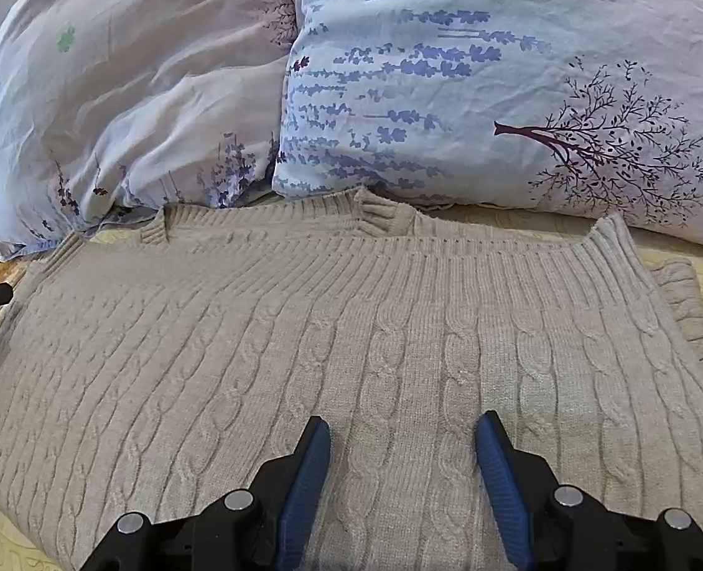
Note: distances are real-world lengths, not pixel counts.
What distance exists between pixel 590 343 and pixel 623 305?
0.031 metres

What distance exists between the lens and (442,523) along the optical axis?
0.279 feet

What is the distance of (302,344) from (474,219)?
13.8 centimetres

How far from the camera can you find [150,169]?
0.273m

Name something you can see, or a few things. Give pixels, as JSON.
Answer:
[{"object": "beige cable-knit sweater", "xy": [379, 361]}]

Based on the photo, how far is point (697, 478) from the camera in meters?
0.069

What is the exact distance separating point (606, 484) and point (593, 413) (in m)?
0.025

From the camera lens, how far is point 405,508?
91mm

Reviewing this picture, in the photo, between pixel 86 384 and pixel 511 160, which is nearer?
pixel 86 384

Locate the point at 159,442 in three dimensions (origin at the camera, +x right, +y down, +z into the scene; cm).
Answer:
(-7.0, 5.3, 11.6)

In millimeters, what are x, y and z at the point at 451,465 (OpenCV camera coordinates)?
(28, 51, 98)

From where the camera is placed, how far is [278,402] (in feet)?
0.411

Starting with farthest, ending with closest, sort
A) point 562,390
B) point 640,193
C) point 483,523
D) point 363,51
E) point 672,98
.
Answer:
point 363,51, point 640,193, point 672,98, point 562,390, point 483,523

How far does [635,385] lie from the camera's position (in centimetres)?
10.3

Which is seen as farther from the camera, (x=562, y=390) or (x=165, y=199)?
(x=165, y=199)

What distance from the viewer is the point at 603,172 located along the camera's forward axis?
17.2 centimetres

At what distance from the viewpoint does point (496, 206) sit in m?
0.223

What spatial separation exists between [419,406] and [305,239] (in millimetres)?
142
